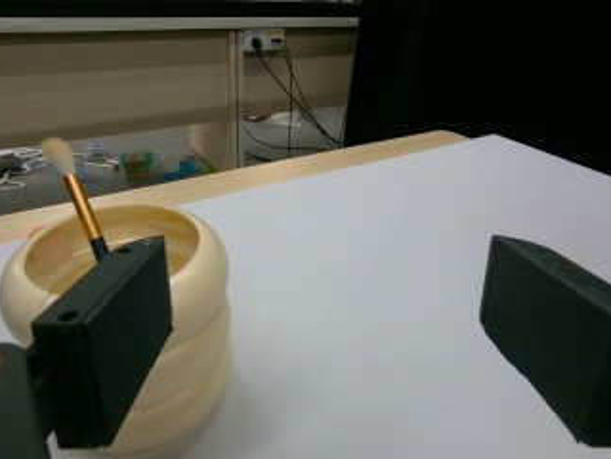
nearer of the point at <281, 132> and the holder at <199, 324>: holder at <199, 324>
